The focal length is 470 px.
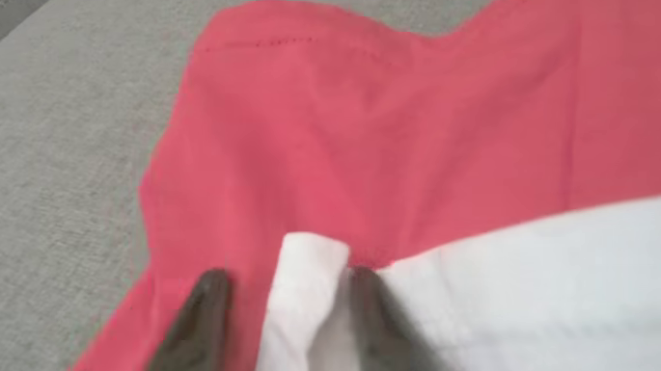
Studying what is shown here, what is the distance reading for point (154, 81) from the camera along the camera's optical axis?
180 millimetres

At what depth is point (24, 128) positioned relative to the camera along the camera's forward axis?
0.172 meters

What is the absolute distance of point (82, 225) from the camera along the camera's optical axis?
0.133m

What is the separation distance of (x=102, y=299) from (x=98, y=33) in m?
0.152

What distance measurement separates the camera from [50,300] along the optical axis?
0.116 metres

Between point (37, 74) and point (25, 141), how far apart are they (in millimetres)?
50

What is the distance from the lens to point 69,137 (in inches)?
6.45

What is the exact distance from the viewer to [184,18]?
211mm

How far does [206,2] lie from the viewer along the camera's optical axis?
22.0 centimetres

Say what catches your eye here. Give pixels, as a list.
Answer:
- garment [442,119]

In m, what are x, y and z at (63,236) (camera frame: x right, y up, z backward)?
(-0.078, -0.015, -0.131)

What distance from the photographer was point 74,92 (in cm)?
18.5

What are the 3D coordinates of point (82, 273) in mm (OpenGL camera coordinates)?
(-68, -24, -121)
